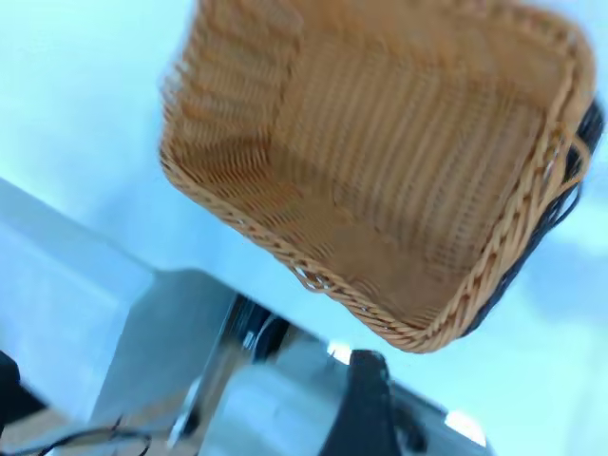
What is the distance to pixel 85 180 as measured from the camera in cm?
70.2

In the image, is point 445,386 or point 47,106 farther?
point 47,106

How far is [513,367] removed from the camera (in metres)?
0.480

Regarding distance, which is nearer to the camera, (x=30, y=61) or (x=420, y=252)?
(x=420, y=252)

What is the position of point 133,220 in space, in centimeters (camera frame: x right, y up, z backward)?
(-19.2, 1.4, -67.2)

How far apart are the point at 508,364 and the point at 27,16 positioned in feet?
2.240

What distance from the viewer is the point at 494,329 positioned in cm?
48.4

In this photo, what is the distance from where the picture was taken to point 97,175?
69.3cm

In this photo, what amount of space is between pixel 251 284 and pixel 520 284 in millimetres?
265

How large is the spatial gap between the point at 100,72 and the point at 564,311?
55.2cm

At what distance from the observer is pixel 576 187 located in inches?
17.60

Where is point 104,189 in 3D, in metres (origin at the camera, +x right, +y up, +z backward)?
(-0.230, 0.052, -0.689)

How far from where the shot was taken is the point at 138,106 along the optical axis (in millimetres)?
657

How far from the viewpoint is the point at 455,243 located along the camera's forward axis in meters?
0.488

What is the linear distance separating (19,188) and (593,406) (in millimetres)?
692

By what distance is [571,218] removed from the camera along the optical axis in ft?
1.486
